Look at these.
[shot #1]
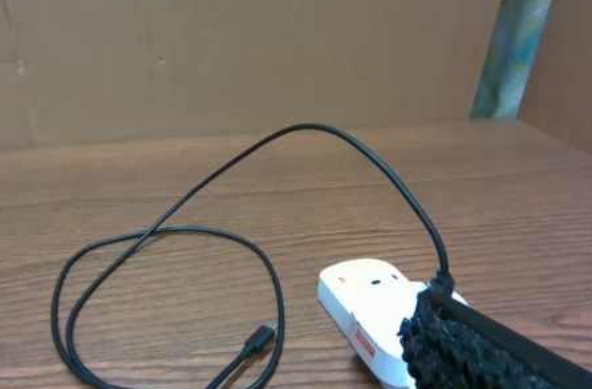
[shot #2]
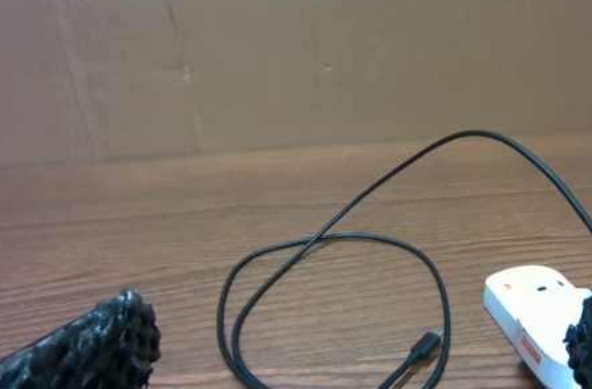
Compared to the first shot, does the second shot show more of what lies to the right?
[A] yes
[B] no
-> B
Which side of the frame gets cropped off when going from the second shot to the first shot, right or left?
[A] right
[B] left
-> B
